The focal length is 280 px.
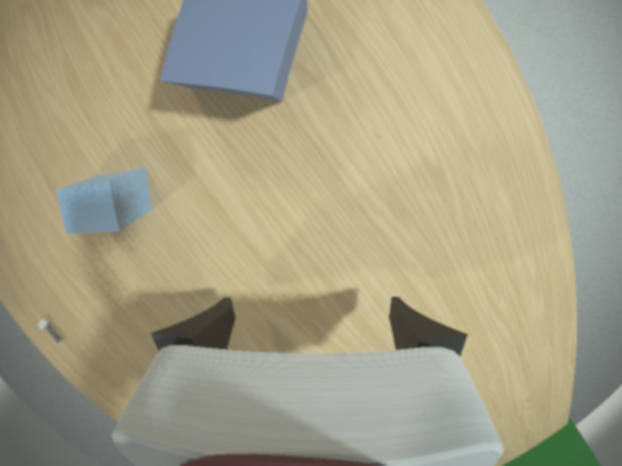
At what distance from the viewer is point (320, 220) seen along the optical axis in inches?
6.02

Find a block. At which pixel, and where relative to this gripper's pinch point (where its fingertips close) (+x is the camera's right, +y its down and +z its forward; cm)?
(105, 202), offset (-10.1, -5.6, -3.4)

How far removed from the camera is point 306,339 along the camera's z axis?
0.184 metres

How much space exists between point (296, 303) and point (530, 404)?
35.1 cm

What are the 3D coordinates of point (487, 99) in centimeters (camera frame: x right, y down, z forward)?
(9.7, -7.6, 12.4)

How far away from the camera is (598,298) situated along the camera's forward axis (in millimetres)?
1041

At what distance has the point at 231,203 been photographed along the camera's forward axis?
150 millimetres

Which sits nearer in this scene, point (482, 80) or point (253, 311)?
point (482, 80)

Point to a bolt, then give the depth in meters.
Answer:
(51, 329), 0.191 meters

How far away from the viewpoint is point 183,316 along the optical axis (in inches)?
7.08

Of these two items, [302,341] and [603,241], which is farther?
[603,241]

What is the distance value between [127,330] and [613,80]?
1.757 metres

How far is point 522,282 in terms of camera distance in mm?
168

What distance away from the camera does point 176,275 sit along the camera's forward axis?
0.549ft

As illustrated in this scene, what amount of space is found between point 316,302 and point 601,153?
1467 mm

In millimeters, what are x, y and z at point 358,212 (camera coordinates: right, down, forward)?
(25, -11, 151)

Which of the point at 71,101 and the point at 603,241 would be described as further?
the point at 603,241

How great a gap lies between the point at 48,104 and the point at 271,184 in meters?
0.179

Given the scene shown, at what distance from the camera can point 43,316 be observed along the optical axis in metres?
0.193
